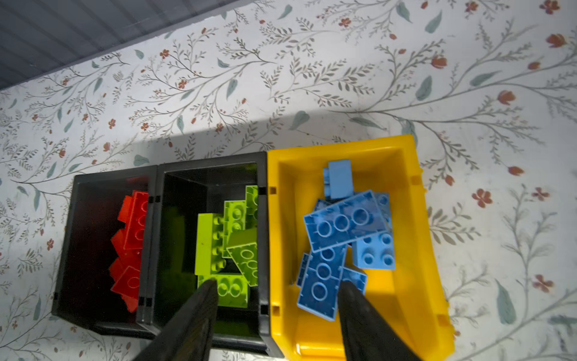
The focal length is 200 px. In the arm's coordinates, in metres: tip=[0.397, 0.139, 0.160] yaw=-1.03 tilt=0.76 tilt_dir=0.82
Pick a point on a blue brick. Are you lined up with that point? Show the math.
Blue brick: at (351, 218)
Where the gripper would land, going straight down: (306, 264)
Error right in the picture ≈ 0.041 m
Error up in the picture ≈ 0.037 m
Picture right, in the arm's axes = (cos(yaw), sin(yaw)) = (cos(-1.03), sin(-1.03)) = (0.515, -0.857)
Picture up, in the arm's axes = (-sin(yaw), cos(yaw)) = (0.857, 0.515)
Move = error right · picture right + error up · picture up = 0.041 · (0.515, -0.857) + 0.037 · (0.857, 0.515) = (0.053, -0.016) m
Goal = tip + move = (0.397, 0.139) + (0.053, -0.016) = (0.450, 0.123) m
Length of the move = √(0.053² + (-0.016)²) = 0.055 m
Lined up (within 0.02 m)? 0.055 ≥ 0.02, so no
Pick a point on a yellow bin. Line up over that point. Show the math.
Yellow bin: at (405, 296)
Where the gripper would land, going straight down: (306, 264)
Error right in the picture ≈ 0.085 m
Error up in the picture ≈ -0.024 m
Picture right, in the arm's axes = (cos(yaw), sin(yaw)) = (cos(-1.03), sin(-1.03)) = (0.515, -0.857)
Picture up, in the arm's axes = (-sin(yaw), cos(yaw)) = (0.857, 0.515)
Move = error right · picture right + error up · picture up = 0.085 · (0.515, -0.857) + (-0.024) · (0.857, 0.515) = (0.023, -0.085) m
Goal = tip + move = (0.397, 0.139) + (0.023, -0.085) = (0.420, 0.054) m
Length of the move = √(0.023² + (-0.085)²) = 0.088 m
Lined up before the move (within 0.02 m)? 0.088 ≥ 0.02, so no
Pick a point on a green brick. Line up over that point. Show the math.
Green brick: at (233, 286)
Where the gripper would land, going straight down: (306, 264)
Error right in the picture ≈ -0.091 m
Error up in the picture ≈ -0.031 m
Picture right, in the arm's axes = (cos(yaw), sin(yaw)) = (cos(-1.03), sin(-1.03)) = (0.515, -0.857)
Picture up, in the arm's axes = (-sin(yaw), cos(yaw)) = (0.857, 0.515)
Move = error right · picture right + error up · picture up = -0.091 · (0.515, -0.857) + (-0.031) · (0.857, 0.515) = (-0.073, 0.062) m
Goal = tip + move = (0.397, 0.139) + (-0.073, 0.062) = (0.324, 0.201) m
Length of the move = √((-0.073)² + 0.062²) = 0.096 m
Lined up before the move (within 0.02 m)? 0.096 ≥ 0.02, so no
